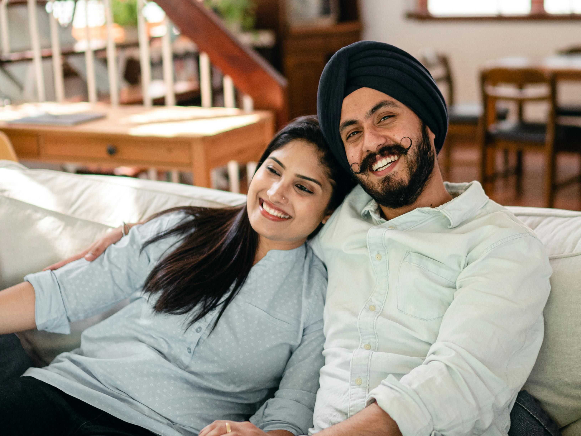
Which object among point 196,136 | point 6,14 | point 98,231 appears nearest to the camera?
point 98,231

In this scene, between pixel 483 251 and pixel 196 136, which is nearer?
pixel 483 251

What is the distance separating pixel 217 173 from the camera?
457 cm

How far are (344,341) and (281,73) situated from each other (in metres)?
4.87

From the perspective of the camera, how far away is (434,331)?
4.72 ft

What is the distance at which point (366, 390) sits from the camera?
141 cm

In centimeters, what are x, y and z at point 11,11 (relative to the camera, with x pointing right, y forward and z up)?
(-136, 407, 101)

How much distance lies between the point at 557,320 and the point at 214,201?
84cm

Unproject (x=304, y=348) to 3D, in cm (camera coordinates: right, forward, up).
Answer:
(3, 160, -25)

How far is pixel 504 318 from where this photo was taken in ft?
4.36

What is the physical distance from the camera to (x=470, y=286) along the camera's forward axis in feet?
4.49

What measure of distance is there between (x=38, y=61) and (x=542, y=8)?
4.11 m

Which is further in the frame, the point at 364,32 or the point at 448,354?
the point at 364,32

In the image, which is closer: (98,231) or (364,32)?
(98,231)

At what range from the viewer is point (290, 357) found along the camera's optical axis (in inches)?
63.6

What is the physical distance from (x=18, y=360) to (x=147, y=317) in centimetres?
32

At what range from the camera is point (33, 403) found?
5.05ft

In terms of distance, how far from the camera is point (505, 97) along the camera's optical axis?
4.40m

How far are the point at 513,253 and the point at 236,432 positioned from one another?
549mm

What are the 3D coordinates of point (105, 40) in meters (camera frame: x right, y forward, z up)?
(-1.10, 4.97, 1.06)

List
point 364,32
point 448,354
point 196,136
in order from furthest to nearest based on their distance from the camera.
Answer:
point 364,32 > point 196,136 > point 448,354

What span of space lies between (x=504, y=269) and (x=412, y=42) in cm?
555

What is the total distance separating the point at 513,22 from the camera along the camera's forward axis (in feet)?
20.6
